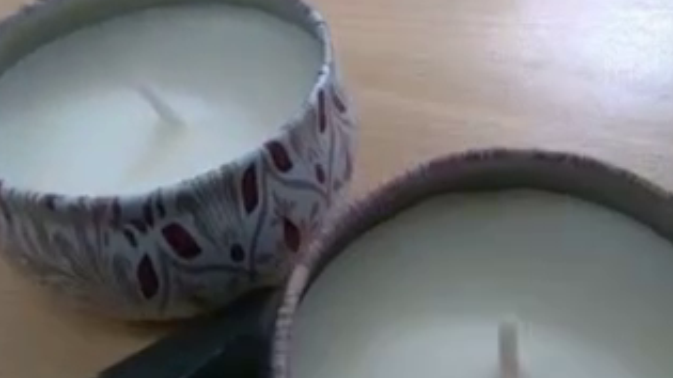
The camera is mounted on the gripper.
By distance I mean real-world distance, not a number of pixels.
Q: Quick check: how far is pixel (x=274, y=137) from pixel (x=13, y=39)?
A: 52 millimeters
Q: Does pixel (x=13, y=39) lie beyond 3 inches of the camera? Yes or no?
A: yes
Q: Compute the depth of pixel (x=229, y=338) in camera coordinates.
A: 87 millimeters
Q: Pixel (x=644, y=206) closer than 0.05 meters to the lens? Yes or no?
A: no
